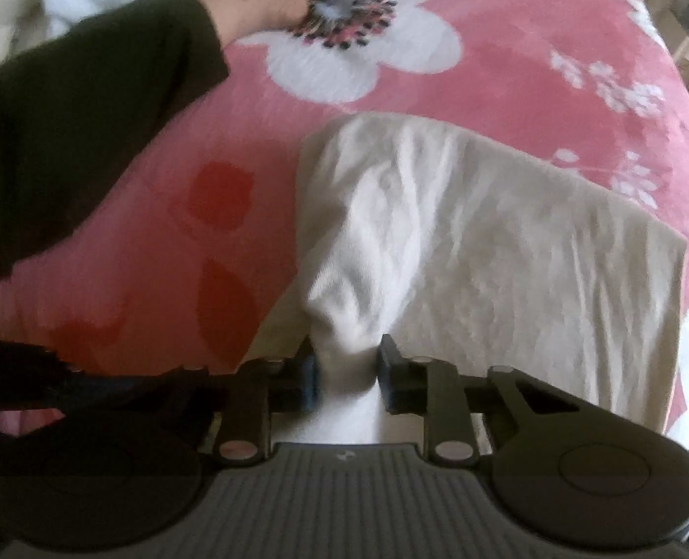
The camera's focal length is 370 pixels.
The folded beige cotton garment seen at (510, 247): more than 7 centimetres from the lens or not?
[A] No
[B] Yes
[B] Yes
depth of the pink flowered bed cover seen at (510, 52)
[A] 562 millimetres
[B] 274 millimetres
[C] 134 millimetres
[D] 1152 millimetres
[B] 274 millimetres
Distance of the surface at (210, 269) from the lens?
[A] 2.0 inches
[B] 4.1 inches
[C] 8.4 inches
[C] 8.4 inches
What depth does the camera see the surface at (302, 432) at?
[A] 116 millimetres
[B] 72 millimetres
[A] 116 millimetres
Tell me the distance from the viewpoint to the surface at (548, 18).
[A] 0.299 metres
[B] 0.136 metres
[A] 0.299 metres
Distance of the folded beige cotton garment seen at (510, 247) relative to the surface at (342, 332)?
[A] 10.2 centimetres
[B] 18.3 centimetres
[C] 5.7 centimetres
[A] 10.2 centimetres
